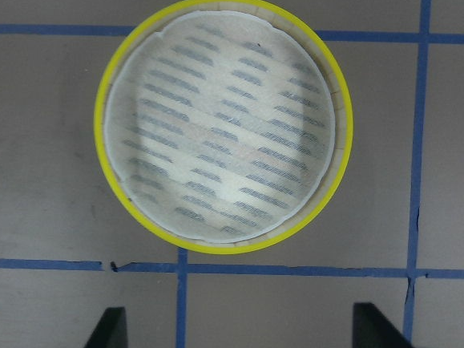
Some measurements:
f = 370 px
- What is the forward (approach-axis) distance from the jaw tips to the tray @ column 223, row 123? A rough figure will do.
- About 8 in, forward only.
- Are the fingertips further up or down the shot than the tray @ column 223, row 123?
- The fingertips are further down in the shot.
